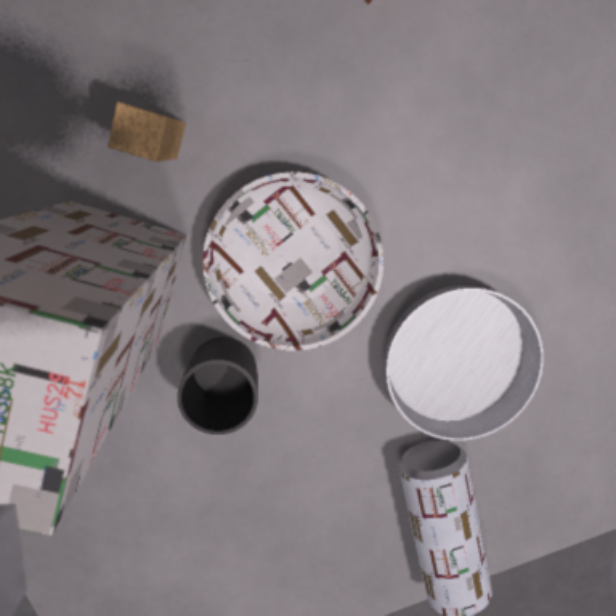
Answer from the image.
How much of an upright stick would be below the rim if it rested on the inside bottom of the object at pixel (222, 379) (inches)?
2.3 in

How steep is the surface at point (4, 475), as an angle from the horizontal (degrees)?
0°

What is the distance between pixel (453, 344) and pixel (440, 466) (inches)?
3.6 in

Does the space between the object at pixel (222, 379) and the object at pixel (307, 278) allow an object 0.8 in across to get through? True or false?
false

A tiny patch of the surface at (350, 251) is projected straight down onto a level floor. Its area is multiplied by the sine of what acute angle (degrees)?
57°

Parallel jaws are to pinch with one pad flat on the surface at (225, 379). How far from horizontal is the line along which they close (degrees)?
90°

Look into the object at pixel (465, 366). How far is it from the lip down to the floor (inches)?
1.0 in

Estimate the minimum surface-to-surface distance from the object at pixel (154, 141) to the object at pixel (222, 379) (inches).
5.1 in

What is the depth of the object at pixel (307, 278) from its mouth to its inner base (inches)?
1.2 in

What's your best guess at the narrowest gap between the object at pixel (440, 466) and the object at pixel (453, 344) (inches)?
0.3 in

